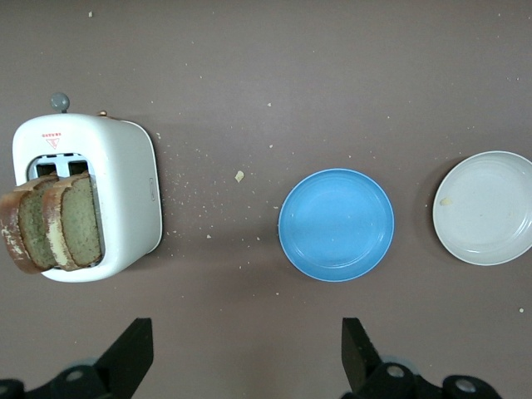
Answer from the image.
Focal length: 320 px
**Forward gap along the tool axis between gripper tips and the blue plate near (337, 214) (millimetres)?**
410 millimetres

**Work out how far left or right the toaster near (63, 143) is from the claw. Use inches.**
9.8 inches to the left

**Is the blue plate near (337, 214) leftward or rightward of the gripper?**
right

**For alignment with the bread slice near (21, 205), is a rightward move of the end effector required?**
no

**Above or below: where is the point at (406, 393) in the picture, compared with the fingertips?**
below

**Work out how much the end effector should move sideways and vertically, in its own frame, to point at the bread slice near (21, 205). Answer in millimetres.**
260 millimetres to the left and 43 millimetres up

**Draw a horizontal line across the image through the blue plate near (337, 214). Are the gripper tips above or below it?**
below

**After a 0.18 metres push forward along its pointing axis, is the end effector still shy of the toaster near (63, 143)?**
yes

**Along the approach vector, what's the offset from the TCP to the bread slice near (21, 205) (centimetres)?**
18.9 centimetres

